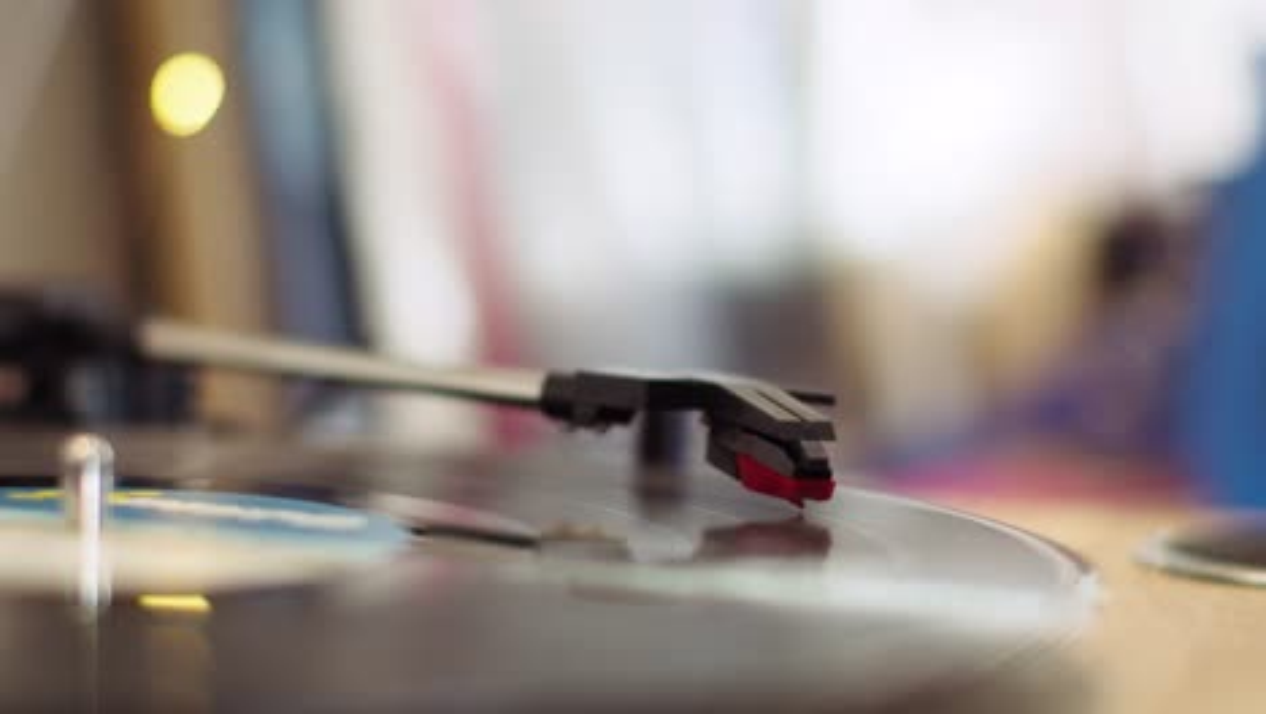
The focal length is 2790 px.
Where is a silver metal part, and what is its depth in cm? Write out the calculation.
Location: (334, 363)
Opposite edges: (139, 336), (539, 390)
Size in pixels = √((539 - 139)² + (390 - 336)²) = 404 px
Actual size ≈ 7.5 cm
Depth = focal length × actual size / size in pixels = 2790 × 7.5 / 404 = 51.8 cm
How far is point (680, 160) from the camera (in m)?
0.65
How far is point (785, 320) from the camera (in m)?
0.63
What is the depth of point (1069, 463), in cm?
60.8
